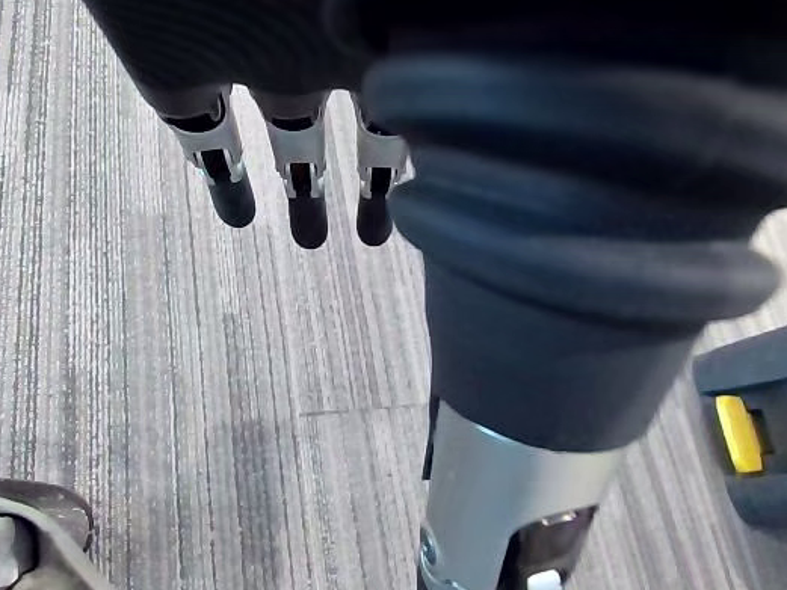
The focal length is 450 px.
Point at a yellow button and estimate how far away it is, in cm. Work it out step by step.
Pixel: (739, 430)
Endpoints: (729, 396), (751, 471)
Size in the image = √((751 - 729)² + (471 - 396)²) = 78 px
Real size ≈ 10.8 cm
Depth = focal length × real size / size in the image = 450 × 10.8 / 78 = 62.3 cm
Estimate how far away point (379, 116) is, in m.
0.064
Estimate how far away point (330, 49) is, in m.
0.069
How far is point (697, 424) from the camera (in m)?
0.670
